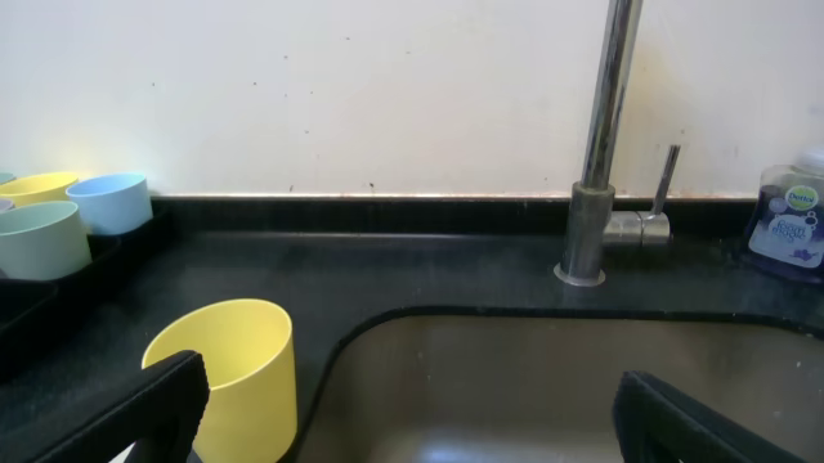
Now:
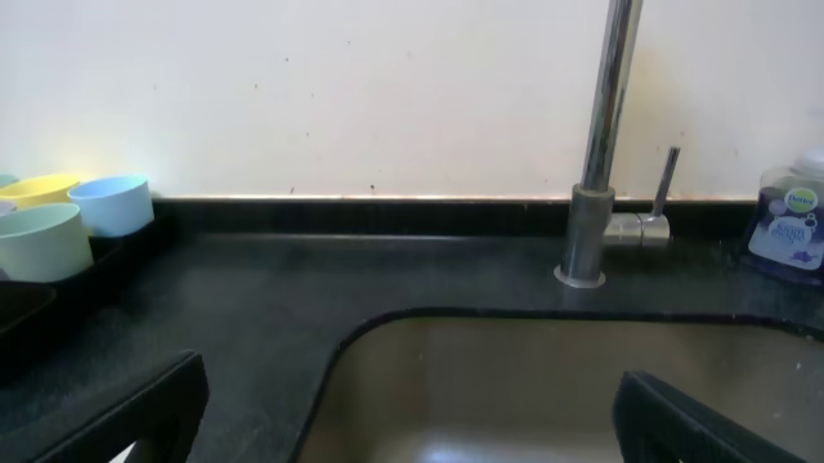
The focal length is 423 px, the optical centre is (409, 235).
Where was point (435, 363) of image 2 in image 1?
[435, 361]
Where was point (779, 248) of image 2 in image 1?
[779, 246]
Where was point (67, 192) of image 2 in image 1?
[65, 190]
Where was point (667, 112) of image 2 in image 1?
[667, 110]
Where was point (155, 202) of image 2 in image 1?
[153, 200]
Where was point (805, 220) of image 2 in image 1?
[805, 218]
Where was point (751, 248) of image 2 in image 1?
[751, 247]
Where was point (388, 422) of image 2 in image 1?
[387, 421]
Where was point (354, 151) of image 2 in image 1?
[354, 149]
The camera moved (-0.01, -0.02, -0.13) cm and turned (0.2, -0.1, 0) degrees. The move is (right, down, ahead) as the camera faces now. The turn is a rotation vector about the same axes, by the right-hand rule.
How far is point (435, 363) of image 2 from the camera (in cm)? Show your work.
Match in image 1: (435, 361)
Lens distortion: small
Corrected for the turn = (435, 361) rotated by (-0.2, 0.1, 0) degrees = (436, 363)
Parallax in x = 436 - 435 = 1 px, too small to triangulate
Estimated depth ≈ 38.1 cm
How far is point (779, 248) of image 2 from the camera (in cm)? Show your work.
Match in image 1: (779, 246)
Lens distortion: small
Corrected for the turn = (779, 246) rotated by (-0.2, 0.1, 0) degrees = (780, 247)
Parallax in x = 780 - 779 = 1 px, too small to triangulate
Estimated depth ≈ 41.3 cm
